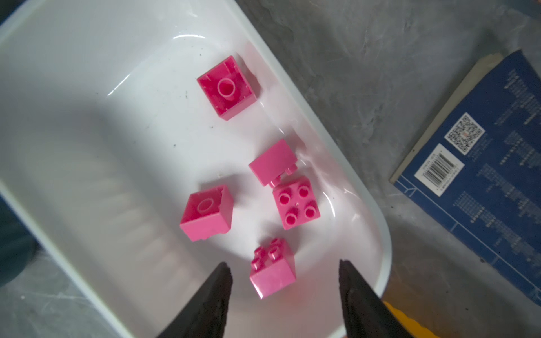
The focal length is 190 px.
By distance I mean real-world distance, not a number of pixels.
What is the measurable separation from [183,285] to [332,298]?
0.12m

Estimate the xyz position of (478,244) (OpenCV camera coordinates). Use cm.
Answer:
(18.6, 6.9, 17.5)

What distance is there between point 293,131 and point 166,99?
0.11 meters

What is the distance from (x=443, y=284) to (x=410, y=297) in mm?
34

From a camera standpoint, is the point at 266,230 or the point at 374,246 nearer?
the point at 374,246

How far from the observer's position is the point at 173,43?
0.16m

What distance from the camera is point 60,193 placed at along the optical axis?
118 mm

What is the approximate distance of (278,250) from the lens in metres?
0.15

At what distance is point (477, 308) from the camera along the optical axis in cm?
18.7

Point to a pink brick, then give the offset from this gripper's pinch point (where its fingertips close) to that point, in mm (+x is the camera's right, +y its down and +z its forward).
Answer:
[272, 271], offset (-8, 27, 55)

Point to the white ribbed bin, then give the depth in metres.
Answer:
(117, 146), 0.161 metres

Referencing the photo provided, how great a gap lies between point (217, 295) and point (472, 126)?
227 mm

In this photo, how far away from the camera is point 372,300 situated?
0.224ft

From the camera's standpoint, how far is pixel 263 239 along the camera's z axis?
17.6cm

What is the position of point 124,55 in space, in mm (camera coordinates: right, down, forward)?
(-118, -79, 146)

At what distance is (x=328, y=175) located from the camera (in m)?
0.15

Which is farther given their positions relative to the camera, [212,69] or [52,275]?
[52,275]

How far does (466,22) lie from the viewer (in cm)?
17.3

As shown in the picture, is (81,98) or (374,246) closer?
(374,246)

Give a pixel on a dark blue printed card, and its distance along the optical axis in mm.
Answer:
(483, 181), 169 mm
